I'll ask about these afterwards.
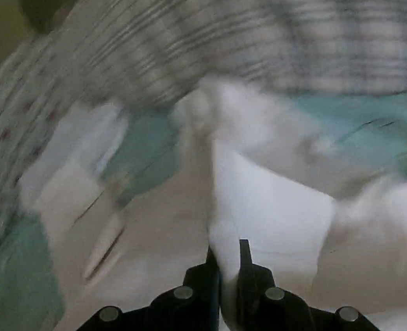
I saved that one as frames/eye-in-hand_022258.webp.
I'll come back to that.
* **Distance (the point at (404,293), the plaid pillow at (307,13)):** 32 centimetres.
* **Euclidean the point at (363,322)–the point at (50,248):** 58 centimetres.
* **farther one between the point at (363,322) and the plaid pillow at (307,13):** The plaid pillow at (307,13).
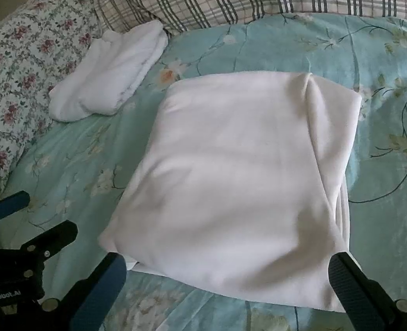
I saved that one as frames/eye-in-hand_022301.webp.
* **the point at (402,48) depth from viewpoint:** 28 centimetres.
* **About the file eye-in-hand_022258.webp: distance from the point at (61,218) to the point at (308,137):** 51 centimetres.
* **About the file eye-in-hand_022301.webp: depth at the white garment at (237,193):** 21 centimetres.
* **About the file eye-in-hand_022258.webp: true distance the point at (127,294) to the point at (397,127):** 38 centimetres.
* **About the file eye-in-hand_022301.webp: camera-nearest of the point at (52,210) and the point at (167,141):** The point at (167,141).
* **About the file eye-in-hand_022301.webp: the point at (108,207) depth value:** 33 centimetres.
